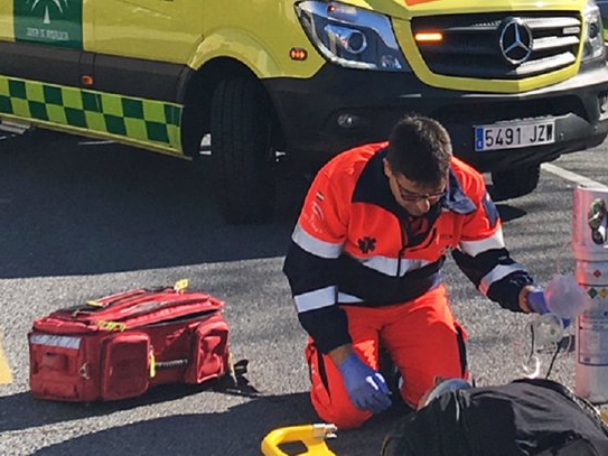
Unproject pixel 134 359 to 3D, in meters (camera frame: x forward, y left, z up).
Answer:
(4.54, 0.56, -0.44)

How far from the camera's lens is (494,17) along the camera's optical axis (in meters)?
6.41

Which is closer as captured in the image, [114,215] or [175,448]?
[175,448]

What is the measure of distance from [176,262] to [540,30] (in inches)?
81.4

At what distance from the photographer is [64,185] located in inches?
312

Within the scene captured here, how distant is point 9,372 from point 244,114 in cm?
209

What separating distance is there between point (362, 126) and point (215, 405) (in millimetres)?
2032

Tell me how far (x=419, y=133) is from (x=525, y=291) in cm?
74

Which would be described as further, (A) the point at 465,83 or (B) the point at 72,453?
(A) the point at 465,83

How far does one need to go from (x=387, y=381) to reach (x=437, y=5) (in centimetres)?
234

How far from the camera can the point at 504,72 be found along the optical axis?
21.0 ft

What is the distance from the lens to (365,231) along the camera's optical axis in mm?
4366

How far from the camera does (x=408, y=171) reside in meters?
4.03

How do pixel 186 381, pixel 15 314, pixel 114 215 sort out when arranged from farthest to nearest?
pixel 114 215 > pixel 15 314 > pixel 186 381

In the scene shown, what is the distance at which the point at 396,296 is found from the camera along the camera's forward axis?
15.0 ft

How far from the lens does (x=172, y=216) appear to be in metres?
7.18

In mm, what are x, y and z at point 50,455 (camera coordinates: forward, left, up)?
(4254, 788, -708)

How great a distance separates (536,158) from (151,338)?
272 centimetres

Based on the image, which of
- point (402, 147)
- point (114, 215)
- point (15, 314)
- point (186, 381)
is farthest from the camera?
point (114, 215)

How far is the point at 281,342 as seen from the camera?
5286 mm

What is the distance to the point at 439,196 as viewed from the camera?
4.21 m

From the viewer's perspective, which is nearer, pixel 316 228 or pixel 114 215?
pixel 316 228

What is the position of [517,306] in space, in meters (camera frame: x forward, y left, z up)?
(4.45, -0.70, -0.26)
